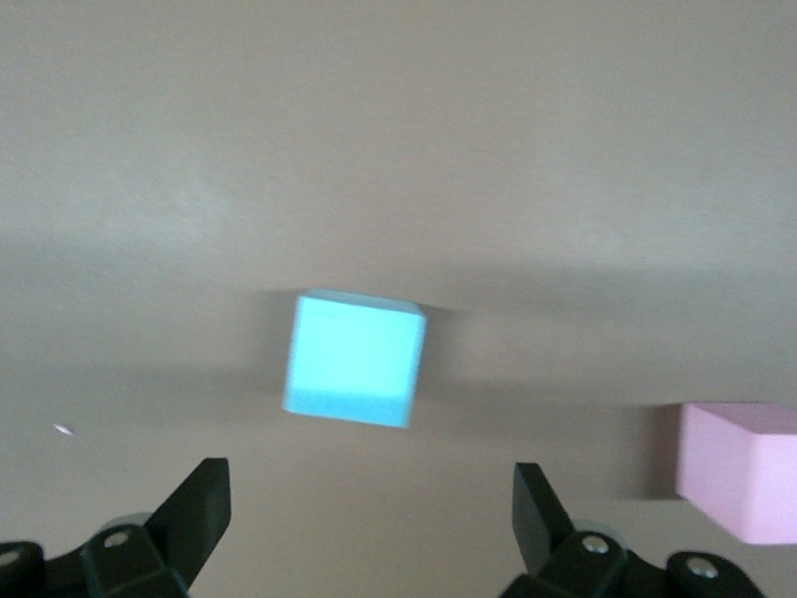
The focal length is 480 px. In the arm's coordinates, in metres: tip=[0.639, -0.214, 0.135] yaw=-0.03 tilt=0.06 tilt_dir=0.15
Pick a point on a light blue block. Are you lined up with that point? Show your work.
Light blue block: at (355, 348)
Spot straight below the gripper: (373, 416)
Offset right in the picture ≈ -0.008 m
Offset up in the picture ≈ 0.035 m
Picture right, in the arm's axes = (cos(yaw), sin(yaw)) = (cos(-0.03), sin(-0.03)) = (1.000, -0.030)
Picture up, in the arm's axes = (-sin(yaw), cos(yaw)) = (0.030, 1.000)
Move = offset right × picture right + offset up × picture up = -0.008 × (1.000, -0.030) + 0.035 × (0.030, 1.000) = (-0.007, 0.035) m
Target = tip + move = (0.639, -0.214) + (-0.007, 0.035) = (0.632, -0.179) m
Distance to move = √((-0.007)² + 0.035²) = 0.036 m
Lined up (within 0.02 m)? 0.036 ≥ 0.02, so no
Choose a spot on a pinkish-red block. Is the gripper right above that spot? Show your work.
Pinkish-red block: at (737, 455)
Spot straight below the gripper: (373, 416)
Offset right in the picture ≈ 0.203 m
Offset up in the picture ≈ -0.033 m
Picture right, in the arm's axes = (cos(yaw), sin(yaw)) = (cos(-0.03), sin(-0.03)) = (1.000, -0.030)
Picture up, in the arm's axes = (-sin(yaw), cos(yaw)) = (0.030, 1.000)
Move = offset right × picture right + offset up × picture up = 0.203 × (1.000, -0.030) + (-0.033) × (0.030, 1.000) = (0.202, -0.039) m
Target = tip + move = (0.639, -0.214) + (0.202, -0.039) = (0.841, -0.253) m
Distance to move = √(0.202² + (-0.039)²) = 0.206 m
Lined up (within 0.02 m)? 0.206 ≥ 0.02, so no
